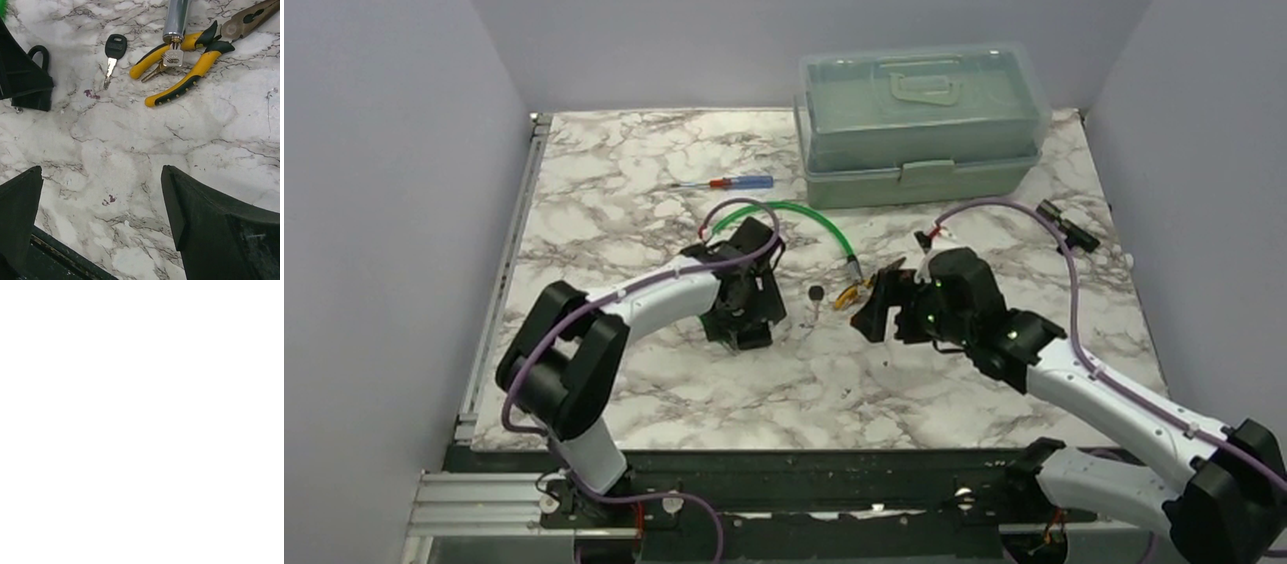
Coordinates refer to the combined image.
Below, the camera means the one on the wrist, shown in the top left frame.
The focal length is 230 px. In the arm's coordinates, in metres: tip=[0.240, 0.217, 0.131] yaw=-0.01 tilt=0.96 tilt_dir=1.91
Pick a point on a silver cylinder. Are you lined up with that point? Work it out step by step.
Silver cylinder: at (175, 20)
Going straight down, the gripper lands at: (155, 159)
Error right in the picture ~ 0.034 m
Error up in the picture ~ 0.130 m
Picture right, in the arm's axes = (cos(yaw), sin(yaw)) = (cos(-0.01), sin(-0.01)) = (1.000, -0.010)
Picture up, in the arm's axes = (-sin(yaw), cos(yaw)) = (0.010, 1.000)
Move = error right * picture right + error up * picture up = 0.034 * (1.000, -0.010) + 0.130 * (0.010, 1.000) = (0.035, 0.130) m
Target = tip + move = (0.240, 0.217) + (0.035, 0.130) = (0.275, 0.347) m
Distance to move = sqrt(0.035**2 + 0.130**2) = 0.135 m
Lined up (within 0.02 m)? 0.135 >= 0.02, so no
